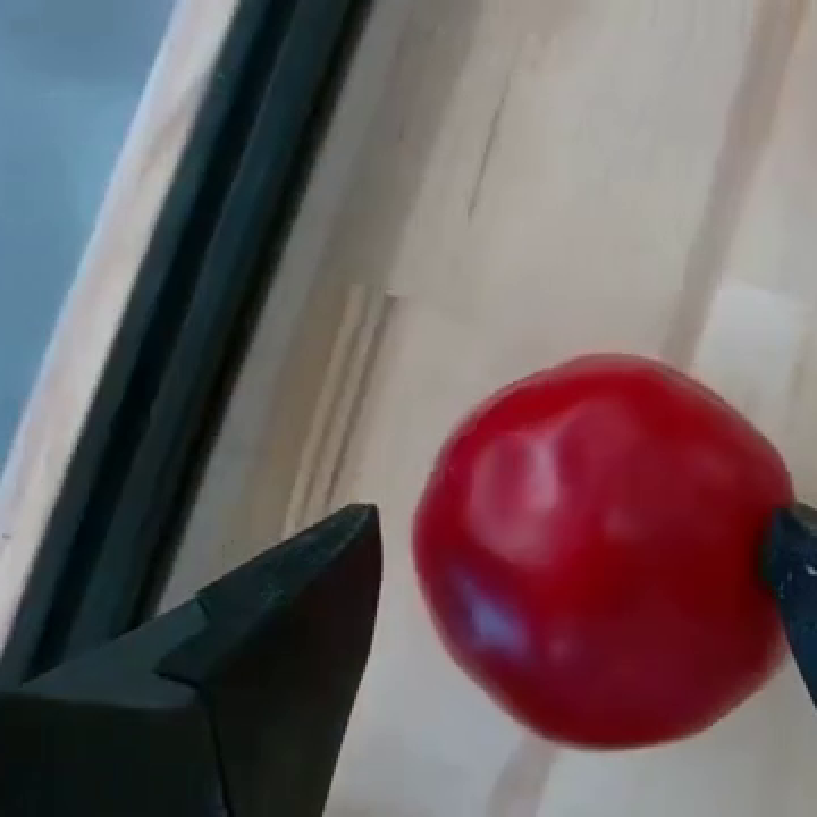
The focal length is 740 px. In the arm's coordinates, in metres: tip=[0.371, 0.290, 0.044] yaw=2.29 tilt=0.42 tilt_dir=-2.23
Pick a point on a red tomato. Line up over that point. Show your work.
Red tomato: at (597, 545)
Going straight down, the gripper lands at: (585, 542)
Error right in the image ≈ 0.001 m
Error up in the image ≈ 0.000 m
Image right, in the arm's axes = (cos(yaw), sin(yaw)) = (cos(2.29), sin(2.29)) = (-0.659, 0.752)
Image up, in the arm's axes = (-sin(yaw), cos(yaw)) = (-0.752, -0.659)
Move = error right × image right + error up × image up = 0.001 × (-0.659, 0.752) + 0.000 × (-0.752, -0.659) = (-0.001, 0.001) m
Goal = tip + move = (0.371, 0.290) + (-0.001, 0.001) = (0.370, 0.291) m
Length of the move = √((-0.001)² + 0.001²) = 0.001 m
Lined up before moving (within 0.02 m)? 0.001 < 0.02, so yes
